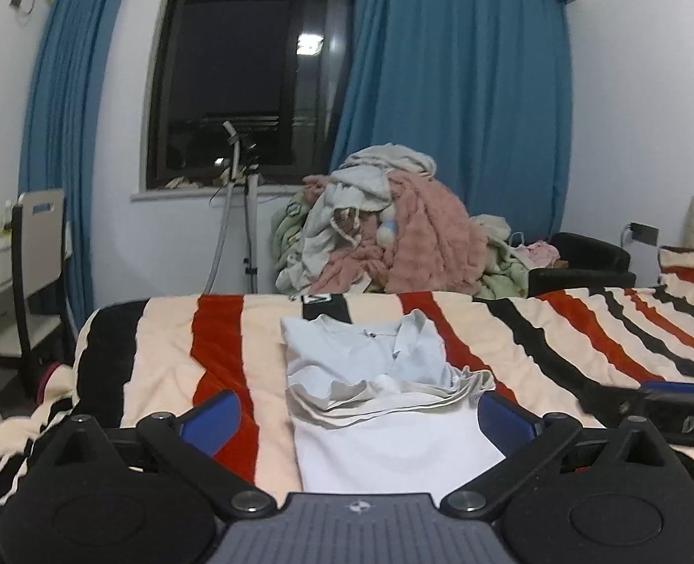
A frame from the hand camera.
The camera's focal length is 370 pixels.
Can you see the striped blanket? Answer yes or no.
Yes.
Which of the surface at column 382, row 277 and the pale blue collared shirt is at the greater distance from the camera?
The surface at column 382, row 277.
